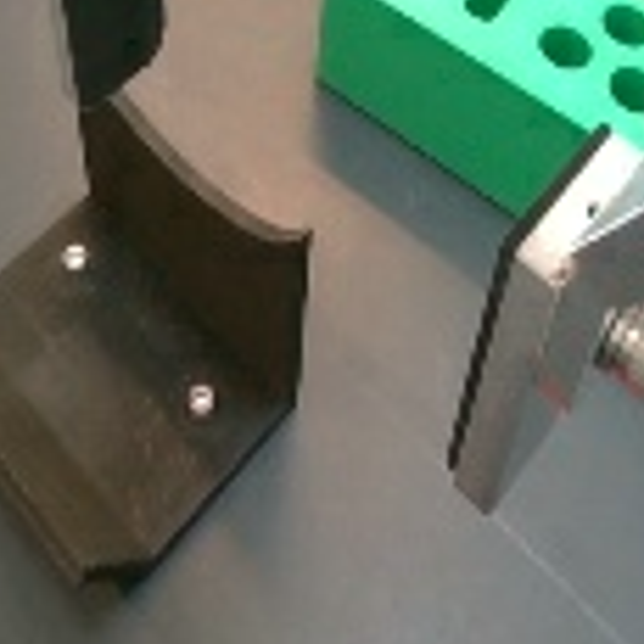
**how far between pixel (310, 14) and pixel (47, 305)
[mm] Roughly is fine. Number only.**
190

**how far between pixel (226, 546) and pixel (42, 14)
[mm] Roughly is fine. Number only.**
248

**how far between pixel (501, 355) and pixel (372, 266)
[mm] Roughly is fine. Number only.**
253

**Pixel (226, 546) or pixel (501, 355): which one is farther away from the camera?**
pixel (226, 546)

